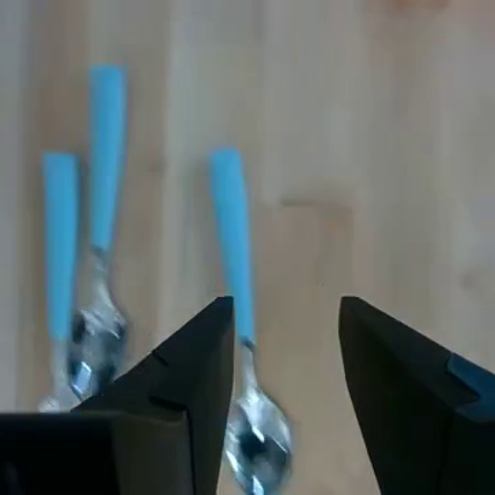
Q: Does the end effector have to travel left to line up with the pale-blue handle at (227, 176)?
A: yes
Q: Fingertips to the spoon at (259, 446), what's the distance? Round it. Tell me briefly.
A: Approximately 11 centimetres.
Q: Report the distance the pale-blue handle at (227, 176) lies ahead of the fingertips along the gripper's heading. Round it. Tell me briefly.
A: Approximately 11 centimetres.
